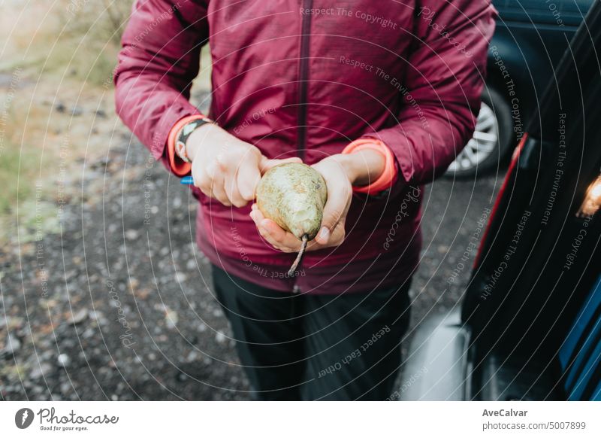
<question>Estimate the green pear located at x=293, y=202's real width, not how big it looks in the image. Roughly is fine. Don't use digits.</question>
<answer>sixty-nine millimetres</answer>
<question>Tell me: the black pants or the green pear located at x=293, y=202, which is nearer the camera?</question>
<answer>the green pear</answer>
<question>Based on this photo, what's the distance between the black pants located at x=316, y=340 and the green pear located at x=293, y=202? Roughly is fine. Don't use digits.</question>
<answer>two hundred ninety-five millimetres</answer>
